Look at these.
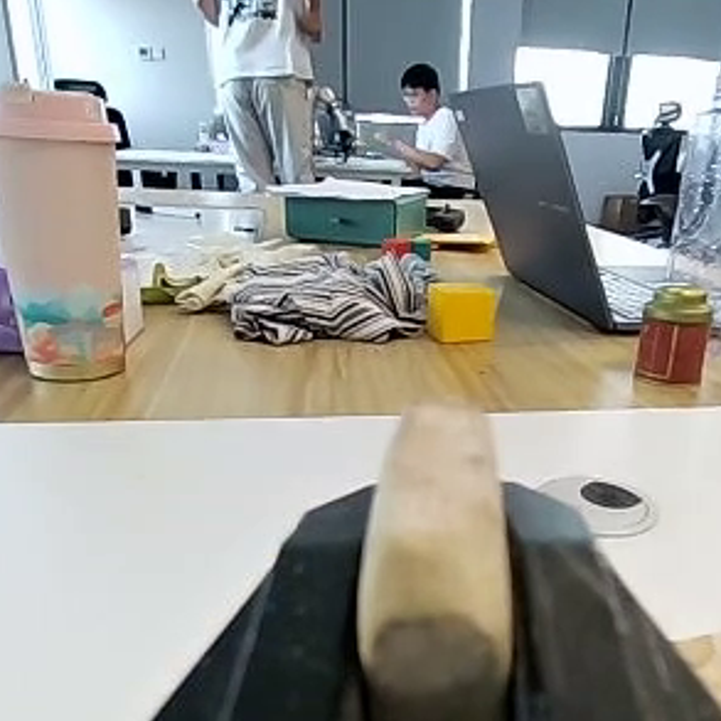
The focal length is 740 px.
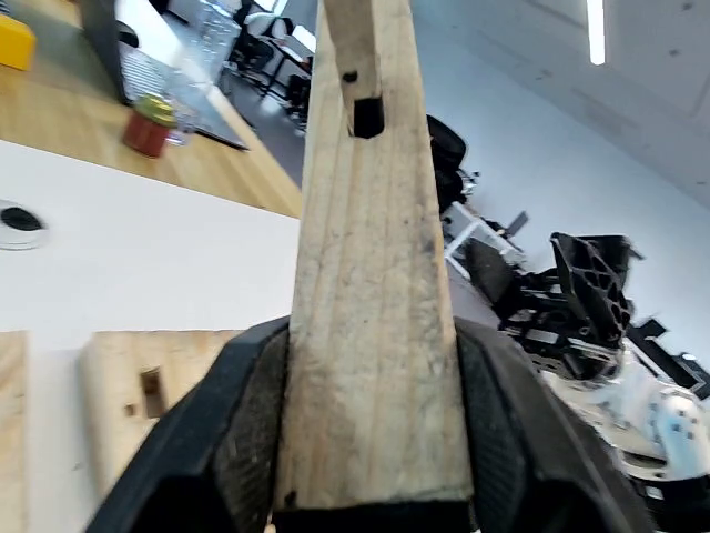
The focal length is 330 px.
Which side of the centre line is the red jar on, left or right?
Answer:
Left
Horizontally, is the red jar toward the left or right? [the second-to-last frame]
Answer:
Right
